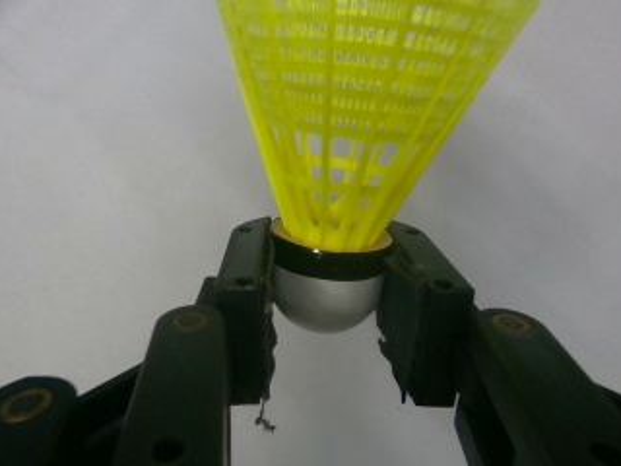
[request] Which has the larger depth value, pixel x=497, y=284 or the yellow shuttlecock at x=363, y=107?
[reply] pixel x=497, y=284
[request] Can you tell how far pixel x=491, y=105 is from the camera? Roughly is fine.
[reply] 7 inches
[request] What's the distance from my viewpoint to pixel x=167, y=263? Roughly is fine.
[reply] 7 inches
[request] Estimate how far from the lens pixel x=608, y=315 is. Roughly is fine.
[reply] 7 inches
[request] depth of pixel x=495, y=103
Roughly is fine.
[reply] 7 inches
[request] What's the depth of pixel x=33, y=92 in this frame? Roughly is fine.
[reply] 7 inches
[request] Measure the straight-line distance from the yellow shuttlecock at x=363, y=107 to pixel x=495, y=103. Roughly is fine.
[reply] 6 inches
